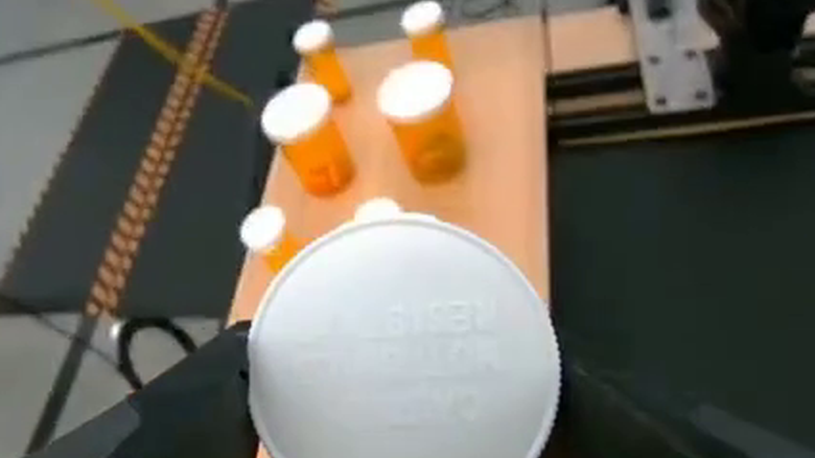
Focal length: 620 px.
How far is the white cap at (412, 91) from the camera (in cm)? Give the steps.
Real size ≈ 4.4 cm
Edge pixels: (378, 91), (449, 91)
Size in the image = 449 - 378 = 71 px
Distance = focal length * real size / size in the image = 620 * 4.4 / 71 = 38.4 cm
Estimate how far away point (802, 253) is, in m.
0.442
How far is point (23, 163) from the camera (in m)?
2.532
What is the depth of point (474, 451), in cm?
9.2
